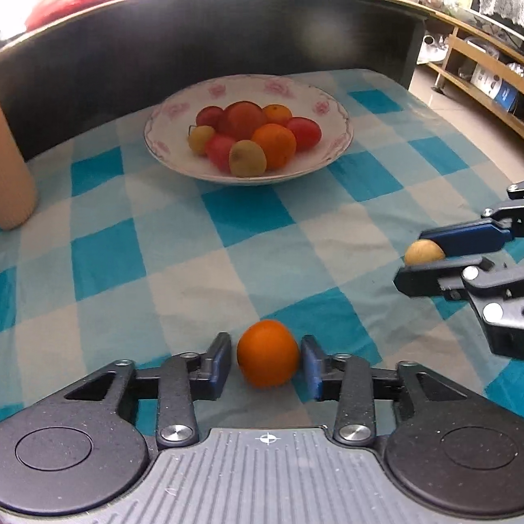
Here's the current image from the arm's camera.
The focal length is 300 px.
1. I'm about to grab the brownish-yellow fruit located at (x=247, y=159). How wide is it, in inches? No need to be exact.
1 in.
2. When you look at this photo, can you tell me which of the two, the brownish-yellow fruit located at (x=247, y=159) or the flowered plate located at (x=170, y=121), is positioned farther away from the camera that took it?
The flowered plate.
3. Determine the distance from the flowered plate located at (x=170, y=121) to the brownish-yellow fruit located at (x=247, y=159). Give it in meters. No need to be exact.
0.11 m.
